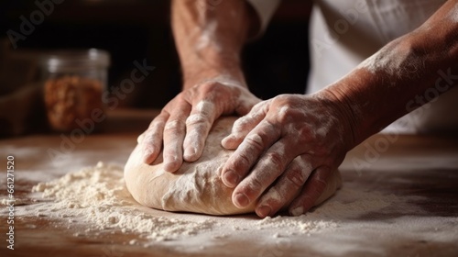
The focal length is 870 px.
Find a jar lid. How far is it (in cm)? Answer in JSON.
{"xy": [75, 59], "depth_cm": 155.7}
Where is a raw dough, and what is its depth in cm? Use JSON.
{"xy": [192, 179], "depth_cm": 100.7}
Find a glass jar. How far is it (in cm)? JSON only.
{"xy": [74, 88], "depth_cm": 153.0}
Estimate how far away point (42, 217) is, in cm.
101.0
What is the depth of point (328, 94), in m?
1.070
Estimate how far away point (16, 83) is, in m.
1.632
